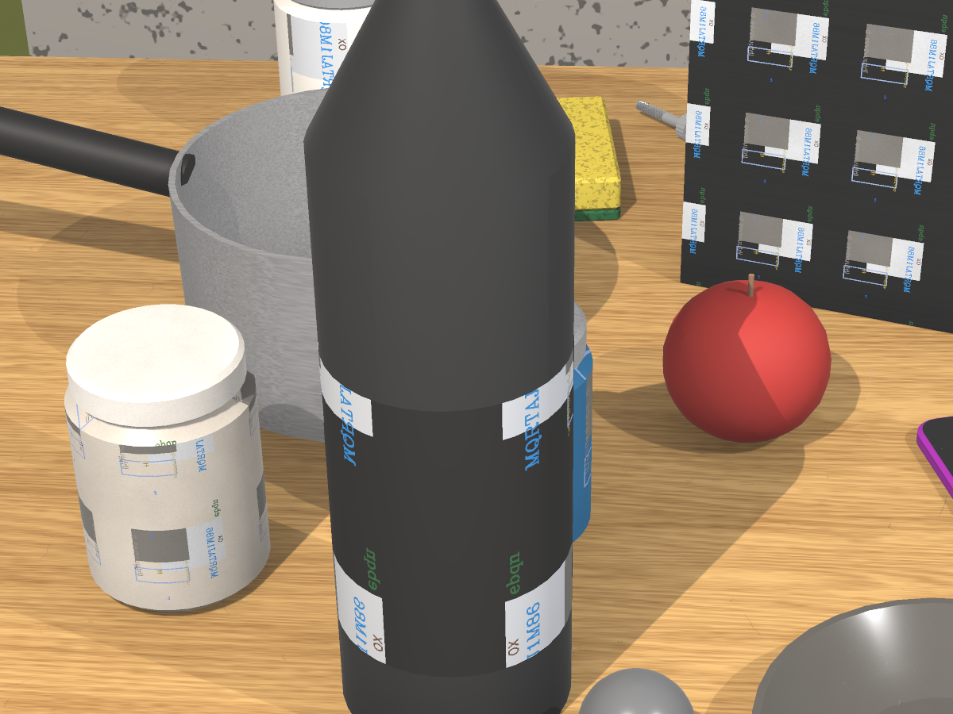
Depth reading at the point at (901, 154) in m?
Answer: Approx. 0.967 metres.
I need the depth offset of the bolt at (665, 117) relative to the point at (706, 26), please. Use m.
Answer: Approx. 0.213 metres.
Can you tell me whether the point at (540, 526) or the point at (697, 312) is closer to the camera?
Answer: The point at (540, 526).
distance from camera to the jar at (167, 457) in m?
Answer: Approx. 0.797 metres.
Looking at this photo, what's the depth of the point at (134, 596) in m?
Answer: Approx. 0.837 metres.
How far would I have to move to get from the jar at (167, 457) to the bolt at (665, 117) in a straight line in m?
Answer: Approx. 0.479 metres.
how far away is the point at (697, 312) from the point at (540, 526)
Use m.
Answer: Approx. 0.210 metres.
